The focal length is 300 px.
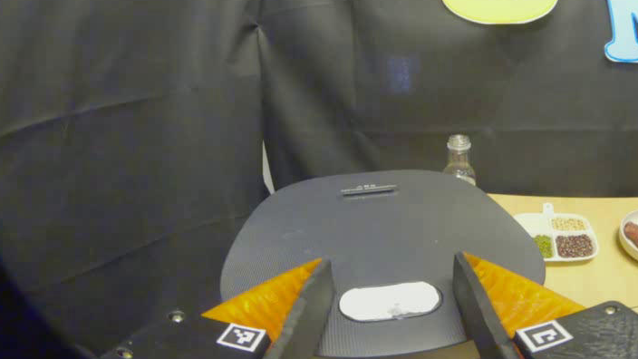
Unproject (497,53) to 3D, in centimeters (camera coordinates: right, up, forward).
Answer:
(40.0, 32.0, 50.7)

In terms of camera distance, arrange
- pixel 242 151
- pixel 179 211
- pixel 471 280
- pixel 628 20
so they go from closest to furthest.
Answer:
pixel 471 280
pixel 628 20
pixel 179 211
pixel 242 151

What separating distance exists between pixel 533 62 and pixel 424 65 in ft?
0.892

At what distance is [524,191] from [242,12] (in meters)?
1.045

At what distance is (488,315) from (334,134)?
78.0 cm

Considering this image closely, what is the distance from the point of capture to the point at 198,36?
69.3 centimetres

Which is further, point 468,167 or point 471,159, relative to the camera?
point 471,159

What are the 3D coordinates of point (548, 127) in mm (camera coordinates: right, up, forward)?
(542, 122, 521)

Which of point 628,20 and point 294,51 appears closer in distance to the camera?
point 628,20

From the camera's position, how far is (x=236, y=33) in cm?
77.4

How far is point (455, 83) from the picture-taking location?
0.595 metres

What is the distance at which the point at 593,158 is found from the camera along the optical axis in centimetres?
48.5

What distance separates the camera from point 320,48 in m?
0.754

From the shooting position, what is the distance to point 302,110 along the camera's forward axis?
865 millimetres

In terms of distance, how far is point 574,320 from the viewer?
0.195 ft

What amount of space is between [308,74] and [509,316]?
0.837m

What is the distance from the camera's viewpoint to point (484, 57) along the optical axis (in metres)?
0.529

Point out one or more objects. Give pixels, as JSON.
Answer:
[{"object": "small glass bottle", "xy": [459, 160]}, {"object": "rice cooker", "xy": [381, 234]}]
